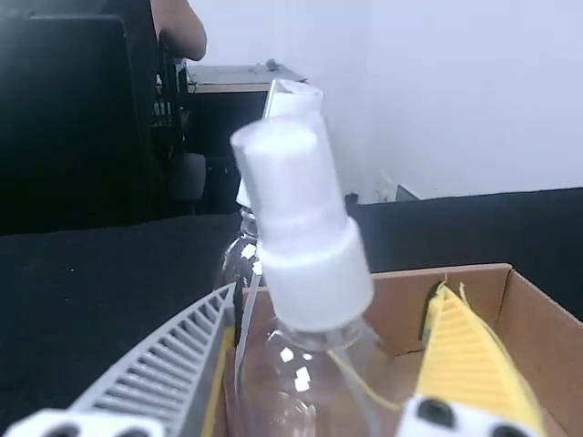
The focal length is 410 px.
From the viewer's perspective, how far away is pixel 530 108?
2.758 feet

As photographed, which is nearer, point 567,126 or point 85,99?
point 85,99

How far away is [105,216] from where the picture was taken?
56.3cm

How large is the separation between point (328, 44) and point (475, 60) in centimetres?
63.6

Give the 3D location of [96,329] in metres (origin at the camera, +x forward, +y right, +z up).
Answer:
(0.268, -0.119, -0.075)

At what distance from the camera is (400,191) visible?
1.325m

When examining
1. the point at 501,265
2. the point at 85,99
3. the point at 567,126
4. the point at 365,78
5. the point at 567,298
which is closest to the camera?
the point at 501,265

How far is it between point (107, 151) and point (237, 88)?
0.945m

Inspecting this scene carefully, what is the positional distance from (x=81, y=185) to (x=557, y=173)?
0.825 m

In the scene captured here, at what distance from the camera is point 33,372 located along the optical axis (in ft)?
0.770

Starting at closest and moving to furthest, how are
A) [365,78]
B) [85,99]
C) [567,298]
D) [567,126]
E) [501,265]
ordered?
[501,265]
[567,298]
[85,99]
[567,126]
[365,78]

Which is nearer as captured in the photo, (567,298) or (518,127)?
(567,298)

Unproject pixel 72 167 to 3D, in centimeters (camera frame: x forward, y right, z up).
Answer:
(51.8, -26.0, 5.8)

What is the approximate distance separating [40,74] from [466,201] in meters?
0.481

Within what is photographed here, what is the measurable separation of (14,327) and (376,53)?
1.380 m

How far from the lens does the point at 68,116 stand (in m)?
0.488

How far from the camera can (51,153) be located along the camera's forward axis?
1.648 ft

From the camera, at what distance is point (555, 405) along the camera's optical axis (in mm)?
192

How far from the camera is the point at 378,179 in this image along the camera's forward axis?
1466 millimetres

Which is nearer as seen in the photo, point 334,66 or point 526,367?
point 526,367

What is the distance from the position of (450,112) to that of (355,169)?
545mm

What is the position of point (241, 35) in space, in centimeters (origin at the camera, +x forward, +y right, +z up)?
(155.9, -14.7, 66.6)

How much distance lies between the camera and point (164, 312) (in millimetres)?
281
